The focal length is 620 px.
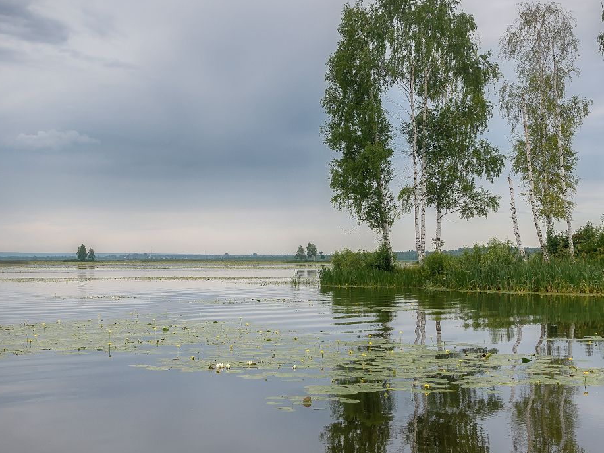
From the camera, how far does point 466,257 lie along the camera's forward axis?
1415 inches

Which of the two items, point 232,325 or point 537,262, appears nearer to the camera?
point 232,325

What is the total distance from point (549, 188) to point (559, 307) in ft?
69.8

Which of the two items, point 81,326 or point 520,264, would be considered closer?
point 81,326

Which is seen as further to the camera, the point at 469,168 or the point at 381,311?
the point at 469,168

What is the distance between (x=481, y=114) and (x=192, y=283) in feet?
87.4

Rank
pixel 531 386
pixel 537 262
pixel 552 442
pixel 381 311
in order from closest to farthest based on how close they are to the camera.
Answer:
pixel 552 442
pixel 531 386
pixel 381 311
pixel 537 262

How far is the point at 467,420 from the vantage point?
7305mm

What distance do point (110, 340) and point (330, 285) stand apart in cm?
2928

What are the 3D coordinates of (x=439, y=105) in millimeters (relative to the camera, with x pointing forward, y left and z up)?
(40543, -9039, 7860)

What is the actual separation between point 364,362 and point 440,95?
32019 mm

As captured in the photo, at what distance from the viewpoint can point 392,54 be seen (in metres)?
40.6

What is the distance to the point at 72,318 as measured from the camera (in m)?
21.0

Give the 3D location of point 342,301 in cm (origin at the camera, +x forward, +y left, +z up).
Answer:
(2912, -196, -356)

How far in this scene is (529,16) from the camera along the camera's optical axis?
1533 inches

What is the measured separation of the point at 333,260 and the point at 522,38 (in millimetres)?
19415

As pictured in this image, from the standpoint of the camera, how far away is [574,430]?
678 centimetres

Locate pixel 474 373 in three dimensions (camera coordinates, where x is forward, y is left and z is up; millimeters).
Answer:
(10089, -2878, -2454)

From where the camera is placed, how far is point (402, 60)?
40.4 meters

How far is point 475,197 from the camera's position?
1578 inches

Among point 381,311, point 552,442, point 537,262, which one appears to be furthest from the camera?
point 537,262

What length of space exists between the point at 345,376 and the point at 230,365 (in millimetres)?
2338

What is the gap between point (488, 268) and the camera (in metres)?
34.1
